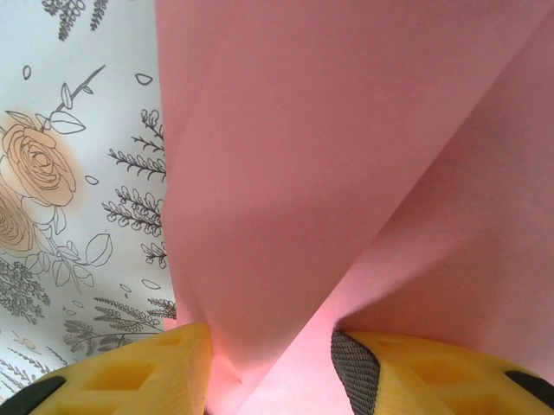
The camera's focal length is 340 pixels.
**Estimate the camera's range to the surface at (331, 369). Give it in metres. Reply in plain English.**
The distance from the camera to the surface at (331, 369) is 0.094 metres.

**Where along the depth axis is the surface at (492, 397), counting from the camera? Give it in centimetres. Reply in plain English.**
The distance between the lens and the surface at (492, 397) is 5.7 centimetres.

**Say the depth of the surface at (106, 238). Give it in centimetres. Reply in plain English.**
The camera sees the surface at (106, 238) at a depth of 10.4 centimetres.

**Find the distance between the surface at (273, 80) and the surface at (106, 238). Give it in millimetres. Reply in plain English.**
The estimated distance from the surface at (106, 238) to the surface at (273, 80) is 77 millimetres.

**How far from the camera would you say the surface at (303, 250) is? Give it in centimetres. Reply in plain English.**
Looking through the camera, the surface at (303, 250) is about 7.3 centimetres away.

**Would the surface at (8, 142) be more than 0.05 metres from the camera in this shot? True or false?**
True.

